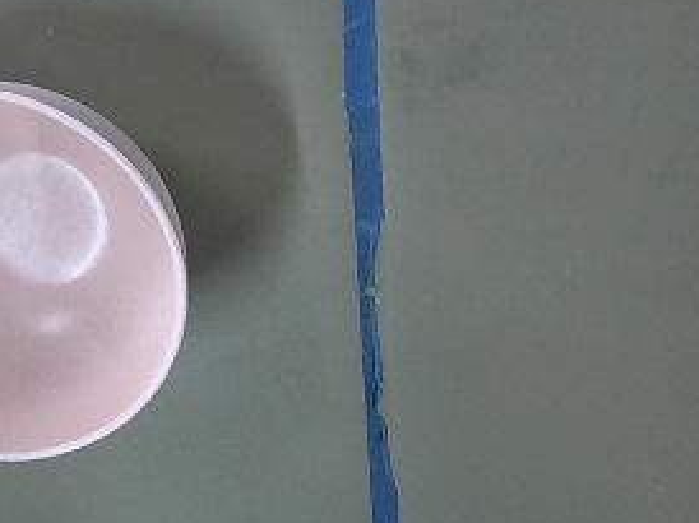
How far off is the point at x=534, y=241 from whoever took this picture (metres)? I'd estimate 0.39 metres.
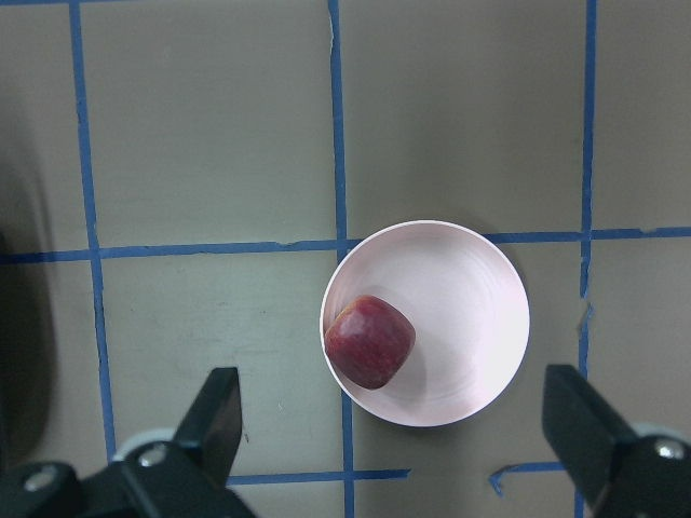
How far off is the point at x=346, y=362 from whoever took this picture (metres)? I'd estimate 0.43 metres.
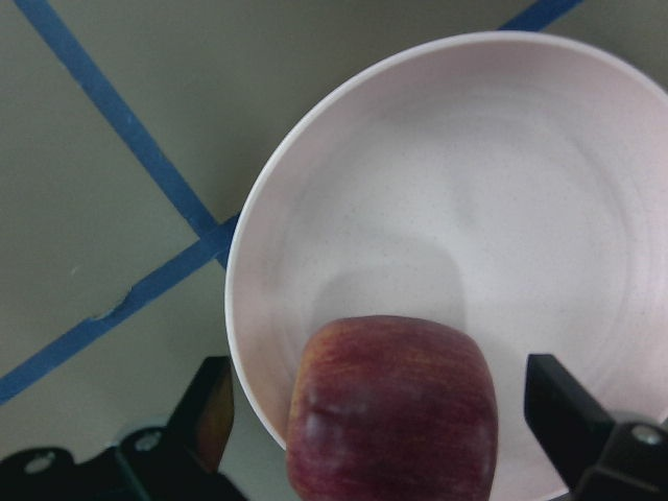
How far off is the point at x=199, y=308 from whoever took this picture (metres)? I'd estimate 0.21 metres.
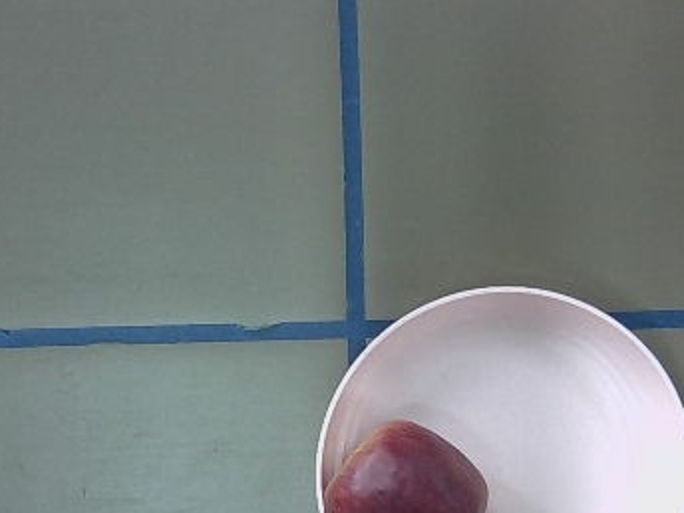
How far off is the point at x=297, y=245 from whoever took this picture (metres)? I'd estimate 0.50 metres.
